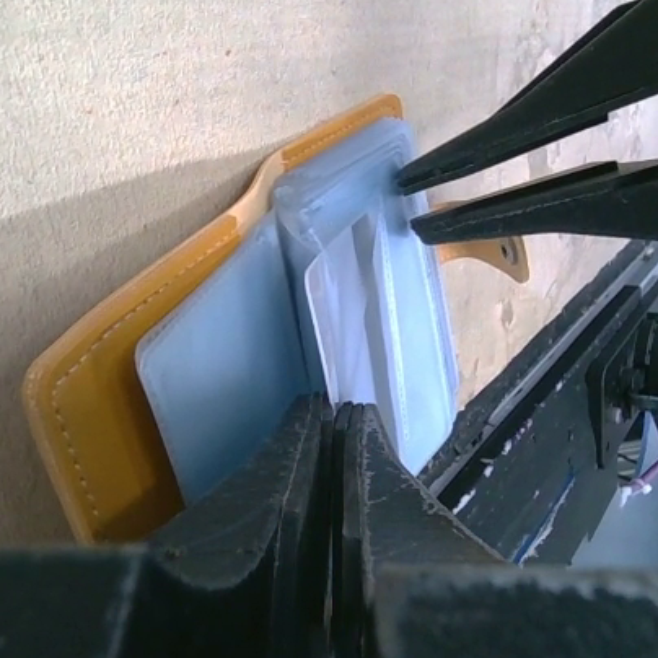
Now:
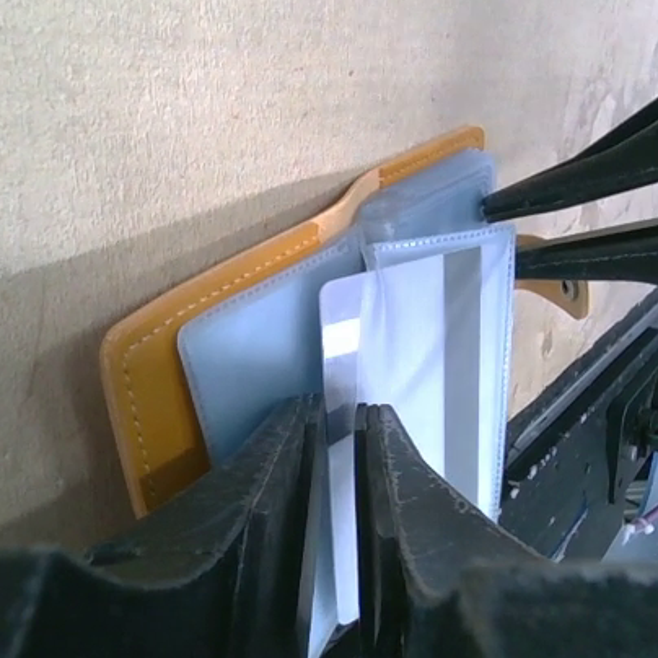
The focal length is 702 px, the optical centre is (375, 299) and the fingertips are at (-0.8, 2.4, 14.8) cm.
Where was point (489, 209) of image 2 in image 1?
[403, 181]
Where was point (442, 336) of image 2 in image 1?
[366, 321]
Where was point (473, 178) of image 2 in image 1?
[384, 150]
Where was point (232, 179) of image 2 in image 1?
[94, 180]
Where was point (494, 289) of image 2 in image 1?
[410, 264]
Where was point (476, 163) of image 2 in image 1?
[388, 134]
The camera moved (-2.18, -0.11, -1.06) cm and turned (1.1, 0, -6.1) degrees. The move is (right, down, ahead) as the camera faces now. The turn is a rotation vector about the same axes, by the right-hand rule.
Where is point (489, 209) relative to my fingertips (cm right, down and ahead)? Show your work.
Same point in image 1: (403, 181)
Lens distortion: small
With the camera's turn undone = (403, 181) rotated by (-1.1, 0, 6.1) degrees = (415, 198)
Shift in x = 415 − 489 = -74 px
Pixels from centre = 415 − 375 = 40 px
Depth = (focal length × move right − pixels from centre × move ahead) ÷ shift = (702 × (-2.18) − 40 × (-1.06)) ÷ (-74) = (-1530.36 − (-42.4)) ÷ (-74) = -1487.96 ÷ (-74) = 20.1 cm
Right of the camera = (x − centre x) × depth ÷ focal length = (489 − 375) × 20.1 ÷ 702 = 3.3 cm
Down from the camera = (y − centre y) × depth ÷ focal length = (209 − 299) × 20.1 ÷ 702 = -2.6 cm
From the fingertips = (right, down, depth) − fingertips = (3.3, -2.6, 20.1) − (-0.8, 2.4, 14.8) = (4.1, -5.0, 5.3) cm
Between the fingers? no
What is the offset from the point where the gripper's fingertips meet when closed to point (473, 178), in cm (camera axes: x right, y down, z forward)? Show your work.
Same point in image 1: (384, 150)
Lens distortion: small
With the camera's turn undone = (384, 150) rotated by (-1.1, 0, 6.1) degrees = (399, 166)
Shift in x = 399 − 473 = -74 px
Pixels from centre = 399 − 375 = 24 px
Depth = (focal length × move right − pixels from centre × move ahead) ÷ shift = (702 × (-2.18) − 24 × (-1.06)) ÷ (-74) = (-1530.36 − (-25.44)) ÷ (-74) = -1504.92 ÷ (-74) = 20.3 cm
Right of the camera = (x − centre x) × depth ÷ focal length = (473 − 375) × 20.3 ÷ 702 = 2.8 cm
Down from the camera = (y − centre y) × depth ÷ focal length = (178 − 299) × 20.3 ÷ 702 = -3.5 cm
From the fingertips = (right, down, depth) − fingertips = (2.8, -3.5, 20.3) − (-0.8, 2.4, 14.8) = (3.6, -5.9, 5.5) cm
Between the fingers? no
